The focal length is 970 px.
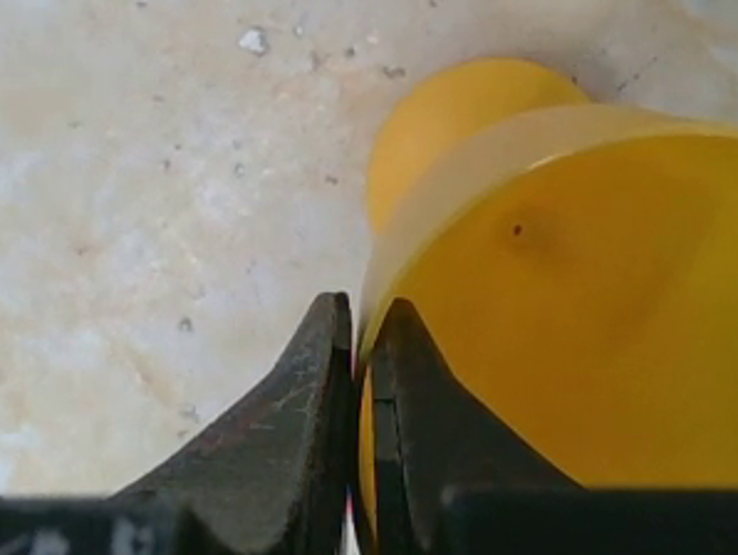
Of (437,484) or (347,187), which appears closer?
(437,484)

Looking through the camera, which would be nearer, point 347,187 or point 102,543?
point 102,543

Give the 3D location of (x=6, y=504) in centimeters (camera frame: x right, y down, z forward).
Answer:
(-1.3, 0.8, 3.5)

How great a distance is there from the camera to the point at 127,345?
0.309 m

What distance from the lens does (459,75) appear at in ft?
0.894

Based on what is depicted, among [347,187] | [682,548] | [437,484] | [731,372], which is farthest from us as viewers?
[347,187]

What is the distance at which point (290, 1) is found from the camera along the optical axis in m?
0.284

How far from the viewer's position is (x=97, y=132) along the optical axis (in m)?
0.296

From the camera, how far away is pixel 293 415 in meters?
0.098

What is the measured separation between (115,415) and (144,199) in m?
0.070

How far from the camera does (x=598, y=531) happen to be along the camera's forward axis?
3.4 cm

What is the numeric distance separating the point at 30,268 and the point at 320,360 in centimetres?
21.6

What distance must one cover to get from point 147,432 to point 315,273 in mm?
75

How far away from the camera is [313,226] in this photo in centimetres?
29.7

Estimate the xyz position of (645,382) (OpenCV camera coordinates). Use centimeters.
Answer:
(4.9, 1.8, 17.4)

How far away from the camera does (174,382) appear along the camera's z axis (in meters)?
0.310

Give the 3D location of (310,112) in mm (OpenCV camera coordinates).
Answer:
(-17, -50, 290)

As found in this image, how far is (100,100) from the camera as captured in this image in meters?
0.294

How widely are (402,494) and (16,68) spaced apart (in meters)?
0.254

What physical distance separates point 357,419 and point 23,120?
0.233 meters

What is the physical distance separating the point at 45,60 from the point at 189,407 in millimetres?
116

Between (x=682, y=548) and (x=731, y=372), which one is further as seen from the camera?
(x=731, y=372)

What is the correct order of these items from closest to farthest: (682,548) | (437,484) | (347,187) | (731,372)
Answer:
(682,548) → (437,484) → (731,372) → (347,187)
